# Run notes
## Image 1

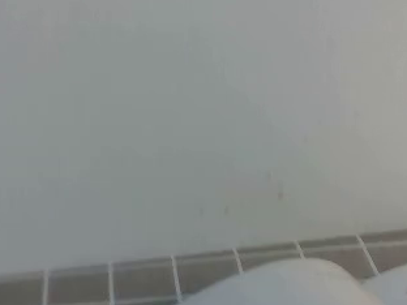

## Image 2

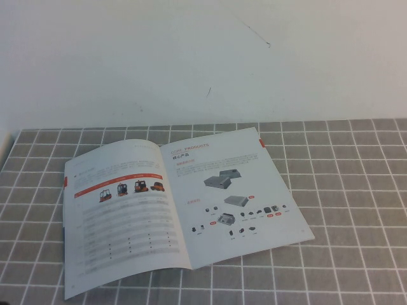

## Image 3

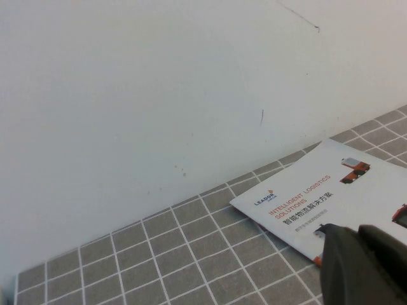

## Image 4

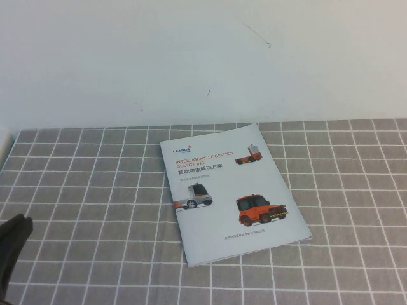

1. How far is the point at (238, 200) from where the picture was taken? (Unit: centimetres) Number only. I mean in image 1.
60.7
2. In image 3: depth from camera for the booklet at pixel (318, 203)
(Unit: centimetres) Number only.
53.7
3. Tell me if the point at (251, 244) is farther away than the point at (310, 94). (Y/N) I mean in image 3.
N.
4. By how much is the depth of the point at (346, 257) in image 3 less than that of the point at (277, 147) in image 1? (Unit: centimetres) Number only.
50.0
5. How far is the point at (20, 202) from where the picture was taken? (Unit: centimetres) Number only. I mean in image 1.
57.4
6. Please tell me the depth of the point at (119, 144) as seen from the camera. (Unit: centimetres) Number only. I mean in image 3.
53.2
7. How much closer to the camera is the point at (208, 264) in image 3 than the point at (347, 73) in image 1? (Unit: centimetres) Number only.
7.7
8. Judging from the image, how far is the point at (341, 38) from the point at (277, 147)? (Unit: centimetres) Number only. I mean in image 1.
9.2
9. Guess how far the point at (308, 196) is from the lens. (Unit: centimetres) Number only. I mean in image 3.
55.6
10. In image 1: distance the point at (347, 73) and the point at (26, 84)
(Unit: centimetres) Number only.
22.6
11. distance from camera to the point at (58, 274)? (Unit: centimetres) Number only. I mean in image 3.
54.4
